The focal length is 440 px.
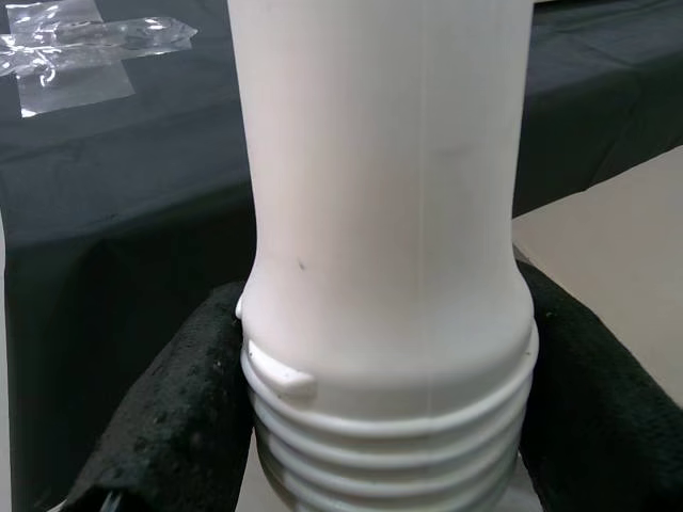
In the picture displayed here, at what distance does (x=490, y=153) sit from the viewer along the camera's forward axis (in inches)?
2.30

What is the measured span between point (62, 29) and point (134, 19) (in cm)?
4.3

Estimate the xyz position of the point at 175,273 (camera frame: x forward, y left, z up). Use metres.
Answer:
(0.184, 0.072, -0.007)

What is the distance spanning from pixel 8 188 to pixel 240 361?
171 mm

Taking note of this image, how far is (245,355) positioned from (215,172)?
0.472 feet

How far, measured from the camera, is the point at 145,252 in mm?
175

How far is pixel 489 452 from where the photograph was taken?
6.2 centimetres

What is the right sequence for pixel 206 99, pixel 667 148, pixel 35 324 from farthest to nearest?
1. pixel 667 148
2. pixel 206 99
3. pixel 35 324

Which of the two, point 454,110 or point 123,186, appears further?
point 123,186

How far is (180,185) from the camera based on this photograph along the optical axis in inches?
7.39

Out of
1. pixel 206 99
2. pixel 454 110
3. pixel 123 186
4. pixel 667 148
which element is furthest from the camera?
pixel 667 148

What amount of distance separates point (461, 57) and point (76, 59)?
270 millimetres

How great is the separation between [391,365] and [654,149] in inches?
18.31

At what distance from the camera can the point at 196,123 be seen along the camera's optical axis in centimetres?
21.6

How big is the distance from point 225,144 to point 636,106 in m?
0.32

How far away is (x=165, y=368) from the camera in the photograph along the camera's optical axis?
61mm

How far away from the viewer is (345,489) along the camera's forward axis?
0.06m

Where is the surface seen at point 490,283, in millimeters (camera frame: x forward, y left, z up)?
(60, -20, -4)

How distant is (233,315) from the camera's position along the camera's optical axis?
7.2 centimetres

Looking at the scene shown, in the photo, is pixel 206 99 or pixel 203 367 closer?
pixel 203 367

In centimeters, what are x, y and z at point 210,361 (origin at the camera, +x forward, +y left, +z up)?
(6.3, 1.9, -1.5)

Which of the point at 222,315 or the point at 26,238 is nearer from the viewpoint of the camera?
the point at 222,315

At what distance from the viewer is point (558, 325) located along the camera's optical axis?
0.07 metres
